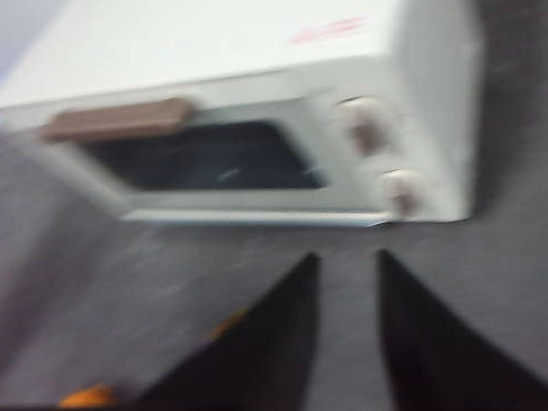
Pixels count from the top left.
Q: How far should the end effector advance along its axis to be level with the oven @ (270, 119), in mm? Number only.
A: 215
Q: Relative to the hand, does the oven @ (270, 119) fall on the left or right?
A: left
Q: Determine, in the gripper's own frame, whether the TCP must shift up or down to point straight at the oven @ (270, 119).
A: down
